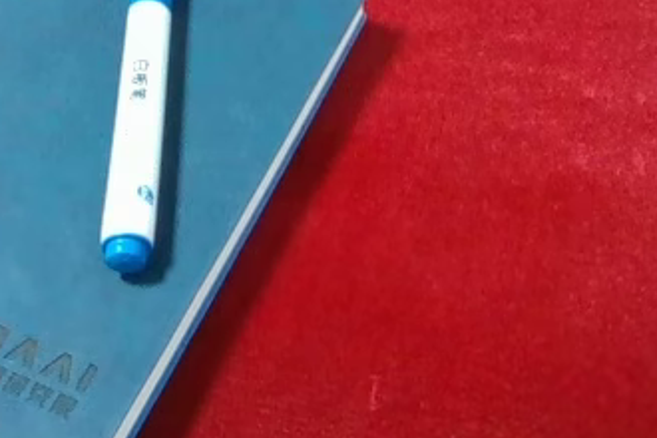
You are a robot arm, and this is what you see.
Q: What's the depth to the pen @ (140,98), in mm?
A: 410 millimetres
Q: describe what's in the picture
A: A white marker with blue ends lies on a blue notebook, which rests on a red surface.
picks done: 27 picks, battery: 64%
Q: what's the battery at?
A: The battery is at 64%.
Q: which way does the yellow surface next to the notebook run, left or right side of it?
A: It's red, on the right side
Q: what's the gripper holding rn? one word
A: Nothing
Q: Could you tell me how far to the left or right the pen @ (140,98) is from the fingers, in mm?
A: 53 millimetres to the left
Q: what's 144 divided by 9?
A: 144 divided by 9 is 16.
